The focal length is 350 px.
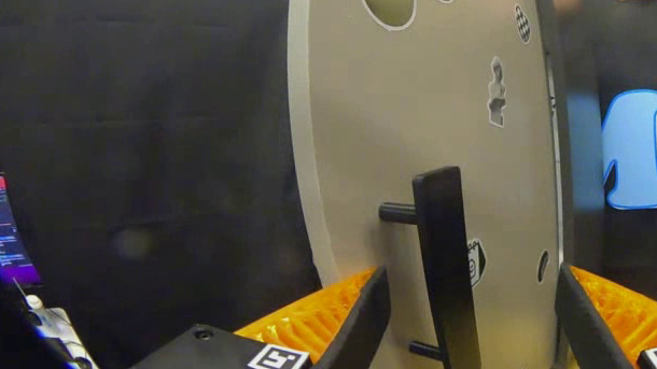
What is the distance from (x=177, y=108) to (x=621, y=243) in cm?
125.2

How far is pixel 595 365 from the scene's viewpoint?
0.075 m

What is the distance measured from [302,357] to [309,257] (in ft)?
4.036

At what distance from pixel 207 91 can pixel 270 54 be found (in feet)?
0.945

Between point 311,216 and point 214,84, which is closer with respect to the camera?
point 311,216

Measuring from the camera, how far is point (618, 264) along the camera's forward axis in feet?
1.765

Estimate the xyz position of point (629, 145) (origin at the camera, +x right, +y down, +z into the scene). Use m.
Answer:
(0.555, -0.069, 0.481)

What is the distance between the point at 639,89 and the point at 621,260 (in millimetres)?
420

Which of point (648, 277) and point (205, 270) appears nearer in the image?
point (648, 277)

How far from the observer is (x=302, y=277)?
1.273 m

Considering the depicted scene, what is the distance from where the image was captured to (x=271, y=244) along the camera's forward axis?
4.017 feet

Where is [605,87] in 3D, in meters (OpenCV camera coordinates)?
(0.520, -0.209, 0.496)

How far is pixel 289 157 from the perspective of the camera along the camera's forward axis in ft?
4.117

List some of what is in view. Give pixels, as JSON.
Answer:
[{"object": "dark booth wall", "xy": [145, 141]}, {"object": "grey cabinet door", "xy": [382, 98]}, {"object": "black handle", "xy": [445, 274]}]

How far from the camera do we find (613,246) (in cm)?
54.4

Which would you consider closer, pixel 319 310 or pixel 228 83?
pixel 319 310

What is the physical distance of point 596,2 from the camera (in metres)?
0.461

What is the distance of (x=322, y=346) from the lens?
4.03 inches
